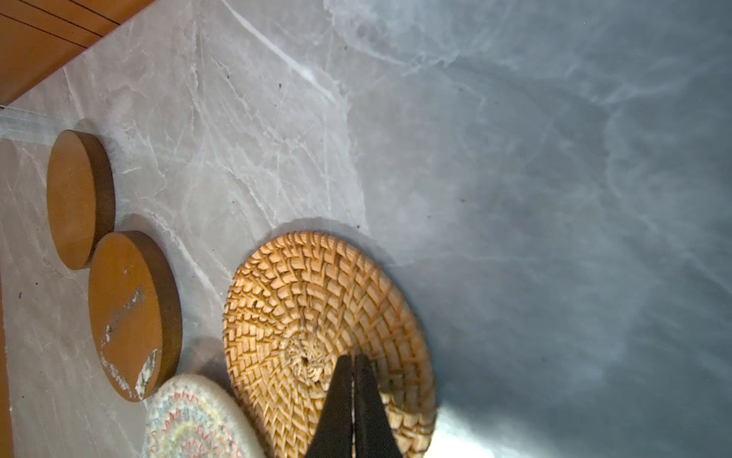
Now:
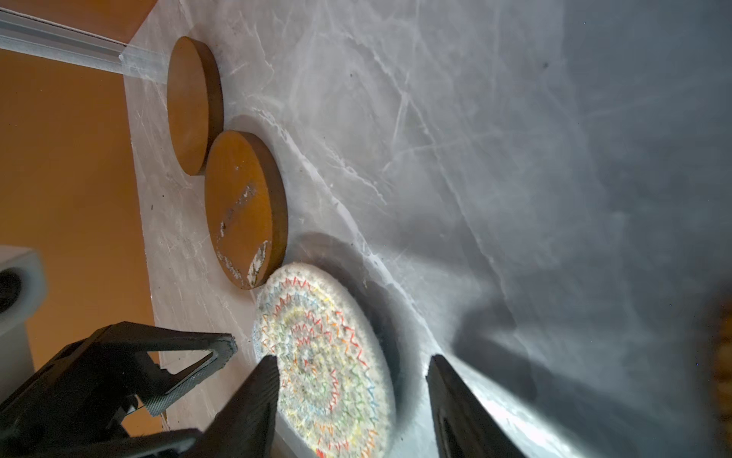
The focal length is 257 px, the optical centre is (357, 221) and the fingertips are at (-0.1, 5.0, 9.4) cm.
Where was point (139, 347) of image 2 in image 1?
out of view
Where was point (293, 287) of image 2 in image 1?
[182, 401]
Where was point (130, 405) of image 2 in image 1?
out of view
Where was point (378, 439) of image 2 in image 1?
out of view
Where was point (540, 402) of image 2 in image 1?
out of view
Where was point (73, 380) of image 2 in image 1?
out of view
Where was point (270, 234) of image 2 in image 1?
[160, 343]
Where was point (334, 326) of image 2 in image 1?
[222, 441]
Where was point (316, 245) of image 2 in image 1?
[209, 350]
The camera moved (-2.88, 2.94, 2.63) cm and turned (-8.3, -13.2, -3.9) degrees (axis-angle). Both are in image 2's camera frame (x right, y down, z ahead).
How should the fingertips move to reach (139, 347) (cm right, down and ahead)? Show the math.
Same point in image 1: out of view, so can't triangulate
Estimated depth ~ 16.6 cm
Right of the camera ~ -14.1 cm
Down from the camera ~ 7.6 cm
From the fingertips = (right, down, depth) - fingertips = (-14.1, 7.6, 16.6) - (-0.1, 5.0, 9.4) = (-14.0, 2.6, 7.2) cm
If I closed now, would that point be between the fingertips? no
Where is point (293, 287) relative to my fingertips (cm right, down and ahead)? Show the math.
Same point in image 1: (182, 401)
Lens distortion: small, but non-square pixels can throw off triangulation
Estimated depth ~ 14.3 cm
Right of the camera ~ -3.6 cm
Down from the camera ~ 3.4 cm
From the fingertips = (right, down, depth) - fingertips = (-3.6, 3.4, 14.3) - (-0.1, 5.0, 9.4) = (-3.5, -1.6, 4.9) cm
If I closed now, would that point be between the fingertips? no
